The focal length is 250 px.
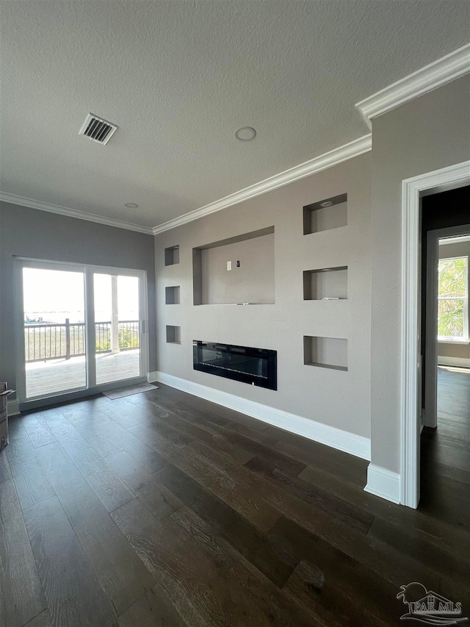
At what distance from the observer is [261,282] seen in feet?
11.3

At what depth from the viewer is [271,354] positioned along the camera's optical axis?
10.1ft

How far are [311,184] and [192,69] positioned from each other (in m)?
1.55

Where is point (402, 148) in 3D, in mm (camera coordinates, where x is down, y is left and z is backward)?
(-1162, -1180, -1753)

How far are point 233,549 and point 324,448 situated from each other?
1.40m

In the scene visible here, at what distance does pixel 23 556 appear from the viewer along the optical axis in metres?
1.43

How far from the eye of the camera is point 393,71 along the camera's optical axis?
1.59m

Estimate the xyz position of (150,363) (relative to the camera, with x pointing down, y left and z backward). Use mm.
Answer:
(992, 1685, -4930)

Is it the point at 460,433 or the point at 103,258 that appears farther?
the point at 103,258

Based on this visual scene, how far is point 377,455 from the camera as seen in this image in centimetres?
191

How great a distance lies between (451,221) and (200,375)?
12.6ft

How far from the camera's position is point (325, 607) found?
1.16m

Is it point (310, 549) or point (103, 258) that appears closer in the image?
point (310, 549)

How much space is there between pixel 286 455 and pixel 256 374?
1047 millimetres

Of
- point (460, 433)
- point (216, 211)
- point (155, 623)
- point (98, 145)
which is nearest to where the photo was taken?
point (155, 623)

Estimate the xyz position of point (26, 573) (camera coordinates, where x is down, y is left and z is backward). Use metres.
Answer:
(1.40, 1.12, -1.33)

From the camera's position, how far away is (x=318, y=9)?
1.26m

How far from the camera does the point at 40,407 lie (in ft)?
12.0

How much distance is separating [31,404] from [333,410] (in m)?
4.11

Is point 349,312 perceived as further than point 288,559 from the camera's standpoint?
Yes

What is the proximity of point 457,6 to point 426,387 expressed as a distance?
10.3 feet

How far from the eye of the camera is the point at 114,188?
3182mm

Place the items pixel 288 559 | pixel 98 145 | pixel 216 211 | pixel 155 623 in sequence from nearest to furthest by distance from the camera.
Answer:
pixel 155 623, pixel 288 559, pixel 98 145, pixel 216 211
